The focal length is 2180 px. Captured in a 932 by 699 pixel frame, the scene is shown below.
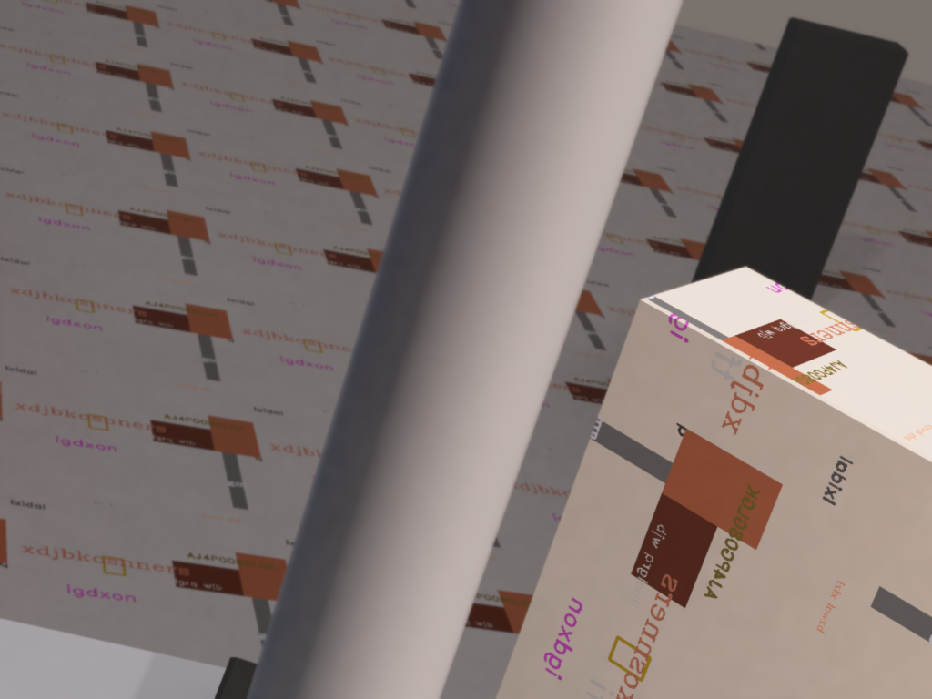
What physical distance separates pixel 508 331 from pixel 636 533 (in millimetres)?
434

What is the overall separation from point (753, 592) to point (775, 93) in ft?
9.497

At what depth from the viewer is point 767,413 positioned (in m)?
0.586

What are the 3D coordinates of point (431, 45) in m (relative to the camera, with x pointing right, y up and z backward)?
(-0.070, 0.623, -4.475)

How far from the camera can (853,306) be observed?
3.816 m

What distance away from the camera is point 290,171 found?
3.598 m

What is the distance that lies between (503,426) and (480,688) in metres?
2.205

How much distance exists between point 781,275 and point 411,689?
11.225 feet

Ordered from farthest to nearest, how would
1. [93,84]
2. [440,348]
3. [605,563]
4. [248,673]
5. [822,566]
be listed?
[93,84], [248,673], [605,563], [822,566], [440,348]

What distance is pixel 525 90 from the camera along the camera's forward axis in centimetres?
18.0

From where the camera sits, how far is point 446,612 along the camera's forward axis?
20.3 centimetres

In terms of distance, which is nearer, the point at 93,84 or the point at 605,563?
the point at 605,563

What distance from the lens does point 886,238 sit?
165.93 inches

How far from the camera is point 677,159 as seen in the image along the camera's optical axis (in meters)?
4.275

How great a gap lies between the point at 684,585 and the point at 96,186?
277.9 cm

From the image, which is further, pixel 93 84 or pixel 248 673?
pixel 93 84

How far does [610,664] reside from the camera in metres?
0.631

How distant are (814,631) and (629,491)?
0.066 metres

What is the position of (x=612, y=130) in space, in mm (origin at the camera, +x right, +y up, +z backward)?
(12, 18, -183)

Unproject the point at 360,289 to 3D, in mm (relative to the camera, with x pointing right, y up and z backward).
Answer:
(-156, 89, -3245)

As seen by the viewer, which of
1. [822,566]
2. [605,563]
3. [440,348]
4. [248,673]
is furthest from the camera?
[248,673]

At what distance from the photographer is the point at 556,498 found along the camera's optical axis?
2827 mm

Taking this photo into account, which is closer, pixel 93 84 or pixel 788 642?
pixel 788 642
